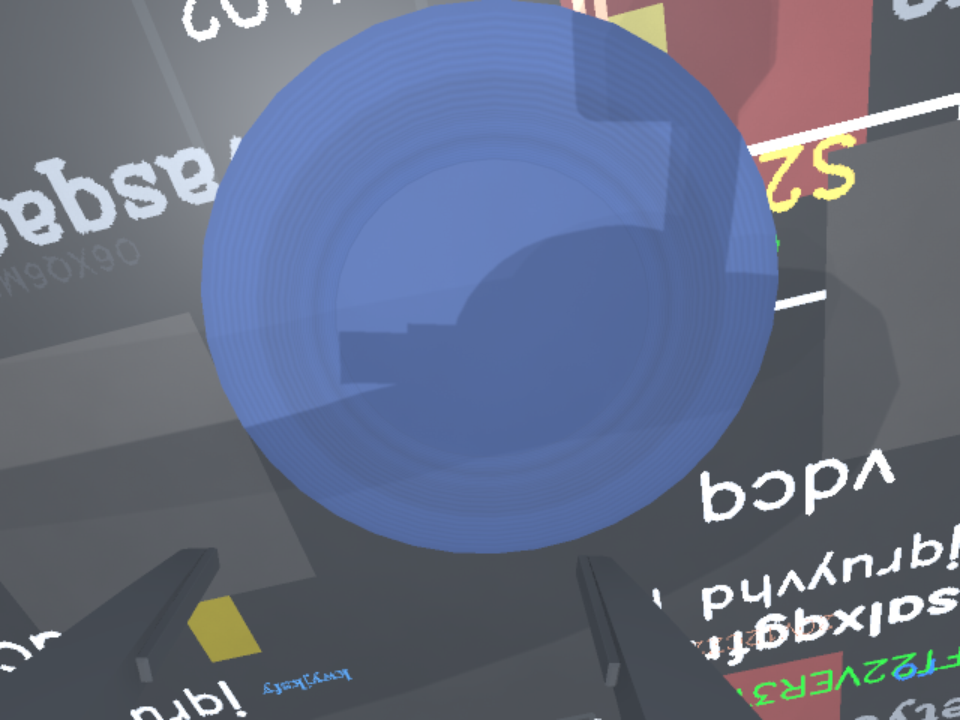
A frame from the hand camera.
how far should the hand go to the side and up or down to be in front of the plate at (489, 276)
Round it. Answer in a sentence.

0.02 m to the right and 0.03 m up should do it.

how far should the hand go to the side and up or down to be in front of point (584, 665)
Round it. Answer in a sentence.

0.08 m to the right and 0.19 m down should do it.

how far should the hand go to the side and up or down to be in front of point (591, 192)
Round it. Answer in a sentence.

0.06 m to the right and 0.06 m up should do it.

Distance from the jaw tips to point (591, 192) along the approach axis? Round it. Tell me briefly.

0.12 m or so.

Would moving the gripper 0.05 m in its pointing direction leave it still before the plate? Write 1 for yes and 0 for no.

1

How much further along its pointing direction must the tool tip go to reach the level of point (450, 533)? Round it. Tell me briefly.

Close to 0.12 m.

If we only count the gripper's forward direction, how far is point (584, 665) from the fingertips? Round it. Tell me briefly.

0.14 m ahead.

